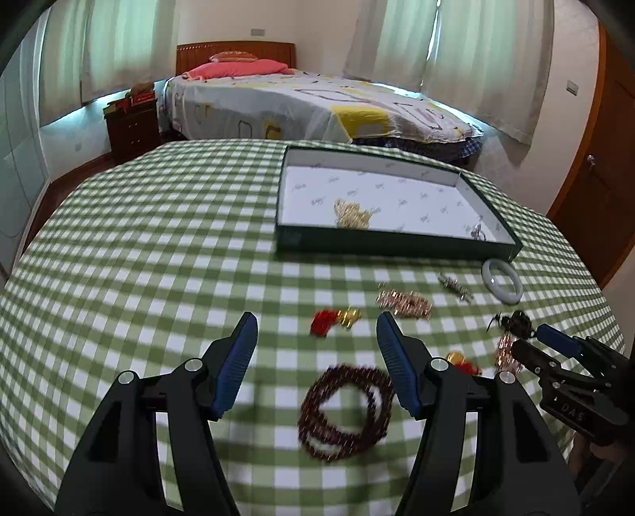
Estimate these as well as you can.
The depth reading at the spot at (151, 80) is 1.305 meters.
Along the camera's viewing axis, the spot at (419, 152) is 0.859 meters out.
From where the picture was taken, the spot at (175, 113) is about 1.342 meters away.
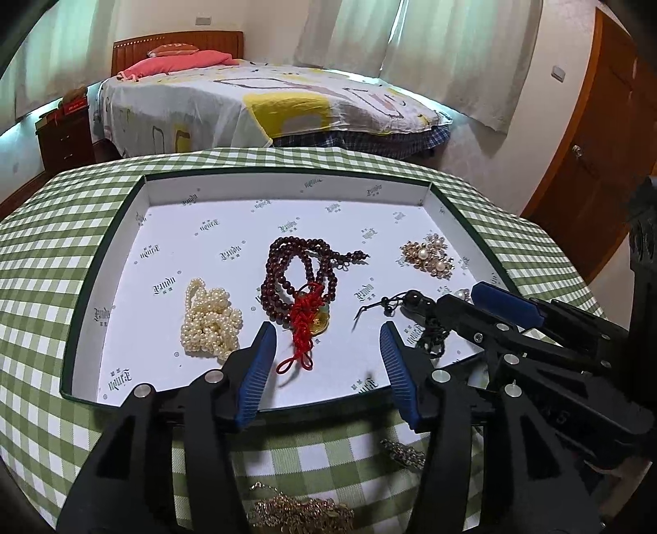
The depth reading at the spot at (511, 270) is 0.263 meters.
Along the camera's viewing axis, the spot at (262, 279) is 0.177 meters out.
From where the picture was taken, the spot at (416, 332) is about 0.172 meters away.
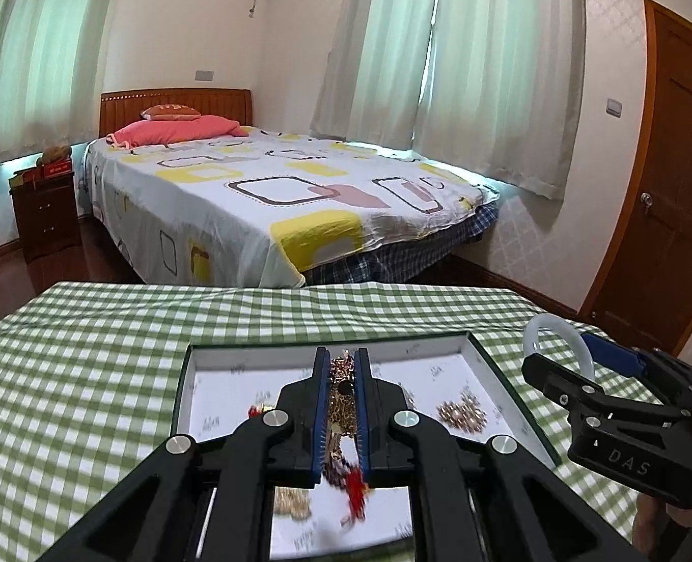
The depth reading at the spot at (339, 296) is 0.493 meters.
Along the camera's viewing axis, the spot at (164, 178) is 0.695 meters out.
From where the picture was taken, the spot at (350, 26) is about 1.552 meters away.
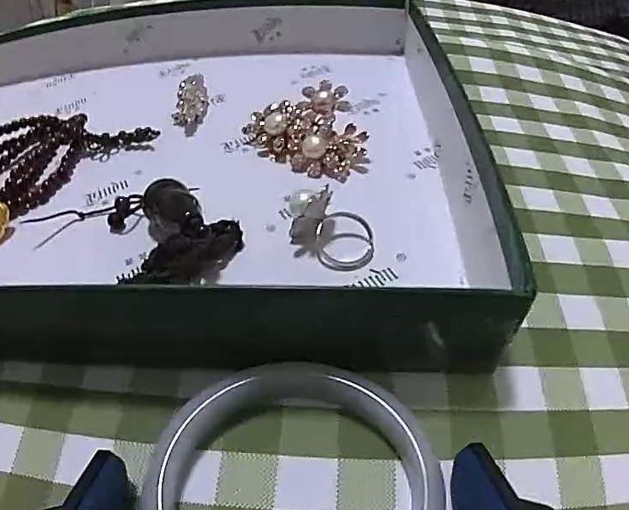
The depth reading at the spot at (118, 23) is 0.261 meters.
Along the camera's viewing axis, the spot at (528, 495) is 0.111 meters out.
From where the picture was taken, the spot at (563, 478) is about 0.114 meters away.
